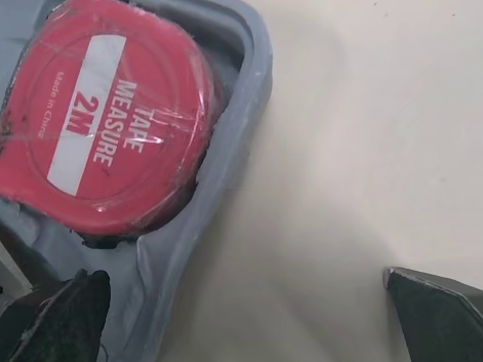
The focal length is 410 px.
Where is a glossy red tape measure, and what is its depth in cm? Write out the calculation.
Position in the image: (114, 128)
Endpoints: (67, 226), (149, 13)
Span in the image = sqrt((149 - 67)^2 + (226 - 13)^2) = 228 px
Real span ≈ 4.8 cm
Distance = focal length * real span / span in the image = 410 * 4.8 / 228 = 8.6 cm
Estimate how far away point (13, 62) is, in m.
0.106
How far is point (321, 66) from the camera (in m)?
0.100
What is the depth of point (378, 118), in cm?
9.9
